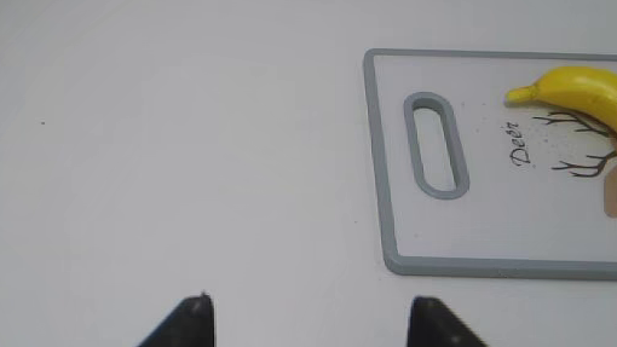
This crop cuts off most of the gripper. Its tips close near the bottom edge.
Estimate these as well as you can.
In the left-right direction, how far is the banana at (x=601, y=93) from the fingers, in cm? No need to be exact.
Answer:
right: 23 centimetres
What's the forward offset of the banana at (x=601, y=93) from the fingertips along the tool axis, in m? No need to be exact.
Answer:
0.36 metres
